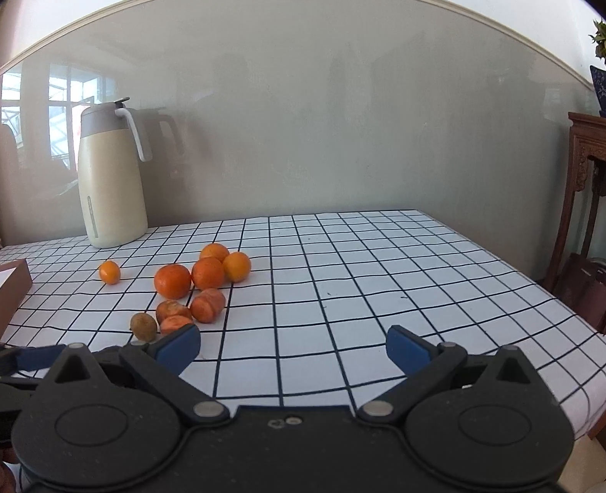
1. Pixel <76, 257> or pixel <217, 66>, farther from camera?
pixel <217, 66>
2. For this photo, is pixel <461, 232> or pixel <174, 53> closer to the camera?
pixel <174, 53>
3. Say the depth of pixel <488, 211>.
68.1 centimetres
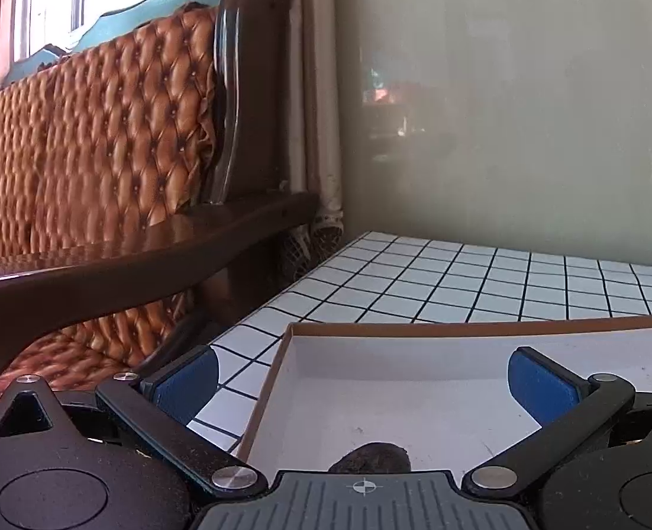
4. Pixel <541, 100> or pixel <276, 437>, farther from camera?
pixel <541, 100>
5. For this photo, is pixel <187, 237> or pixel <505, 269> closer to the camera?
pixel <187, 237>
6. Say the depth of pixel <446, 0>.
53.3 centimetres
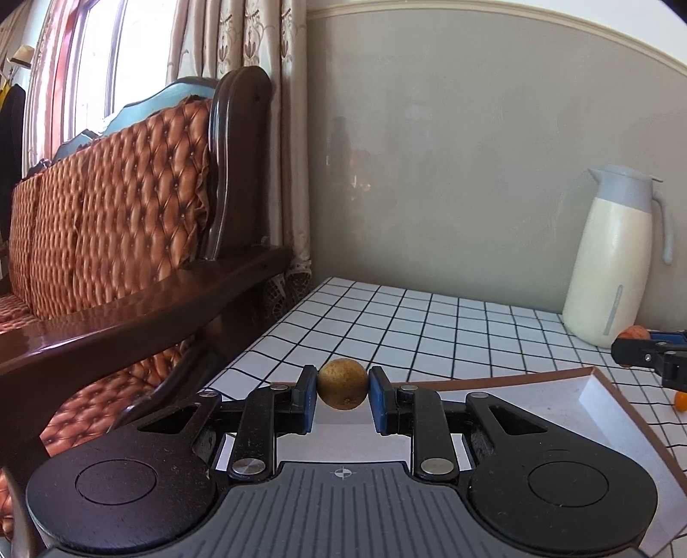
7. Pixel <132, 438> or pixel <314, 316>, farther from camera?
pixel <314, 316>
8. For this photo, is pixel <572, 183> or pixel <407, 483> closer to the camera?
pixel <407, 483>
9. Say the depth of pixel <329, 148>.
56.5 centimetres
